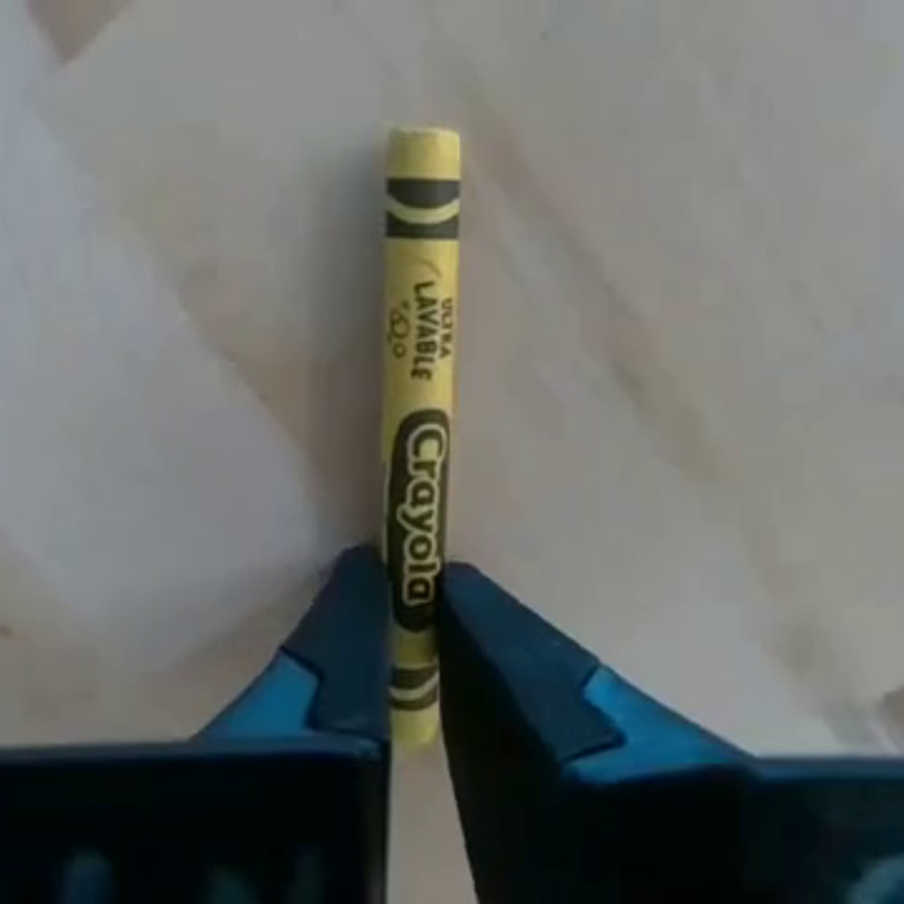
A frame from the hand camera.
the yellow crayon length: 7.3 cm
